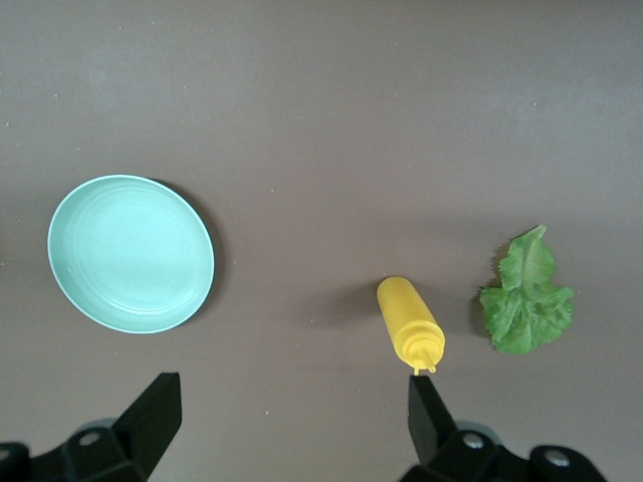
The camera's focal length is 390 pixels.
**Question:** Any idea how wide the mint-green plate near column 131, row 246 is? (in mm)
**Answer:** about 199mm

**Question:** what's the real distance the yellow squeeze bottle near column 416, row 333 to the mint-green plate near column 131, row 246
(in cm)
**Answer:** about 35.5cm

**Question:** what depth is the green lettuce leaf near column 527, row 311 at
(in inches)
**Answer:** about 19.3in

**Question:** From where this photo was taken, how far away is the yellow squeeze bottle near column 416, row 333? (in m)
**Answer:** about 0.353m

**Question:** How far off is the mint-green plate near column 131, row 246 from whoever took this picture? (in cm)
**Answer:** about 47.9cm

